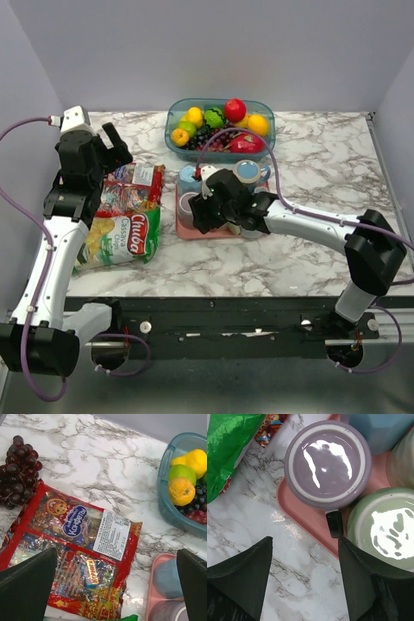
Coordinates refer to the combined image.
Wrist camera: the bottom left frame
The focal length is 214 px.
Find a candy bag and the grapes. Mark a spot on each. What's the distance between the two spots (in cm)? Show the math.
Candy bag: at (77, 541), depth ≈ 38.4 cm
Grapes: at (6, 473), depth ≈ 38.1 cm
Difference in the image plane ≈ 17.9 cm
Depth difference = 38.4 - 38.1 = 0.3 cm
Distance = sqrt(difference in the image plane^2 + depth difference^2) = sqrt(17.9^2 + 0.3^2) = 17.9 cm
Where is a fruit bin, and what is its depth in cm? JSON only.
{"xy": [189, 440], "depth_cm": 51.7}
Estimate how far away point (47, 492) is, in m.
0.41
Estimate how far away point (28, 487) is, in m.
0.41
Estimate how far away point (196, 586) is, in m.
0.11
